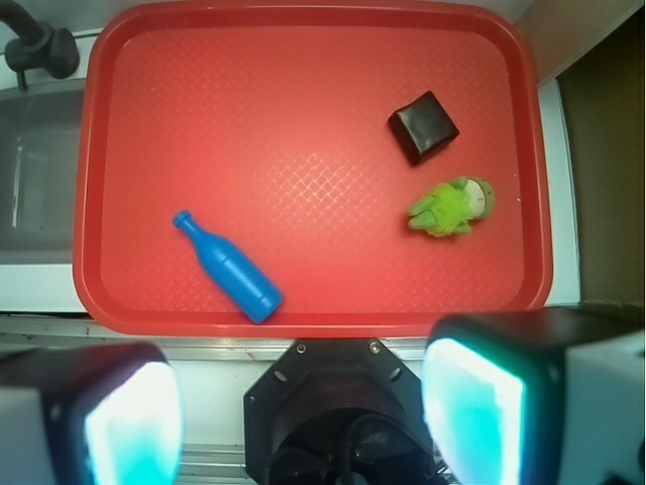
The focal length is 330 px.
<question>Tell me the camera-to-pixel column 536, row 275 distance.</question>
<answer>27.9 cm.</answer>
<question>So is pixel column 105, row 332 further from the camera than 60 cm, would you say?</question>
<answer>No.</answer>
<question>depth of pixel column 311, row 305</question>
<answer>28.3 cm.</answer>
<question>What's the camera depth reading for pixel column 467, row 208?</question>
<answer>26.0 cm.</answer>
